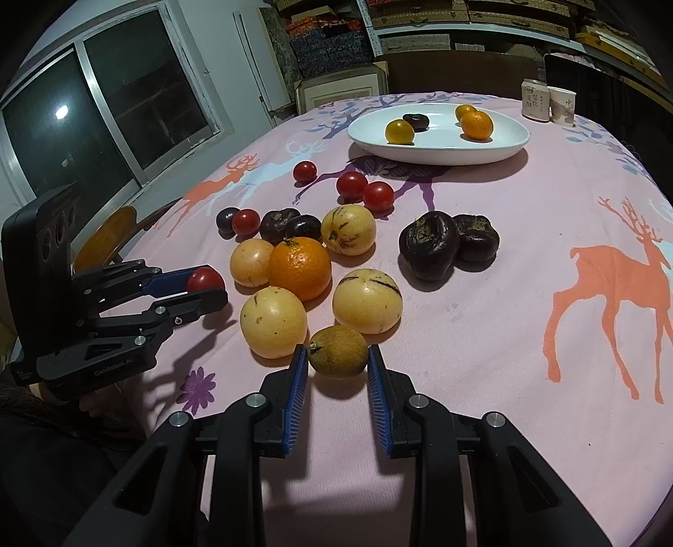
<question>How much jaw opening does the small brown-green fruit at x=337, y=349 require (centimeters)? Use a full sentence.</question>
<answer>A grasp on the small brown-green fruit at x=337, y=349 requires a jaw opening of about 2.7 cm.</answer>
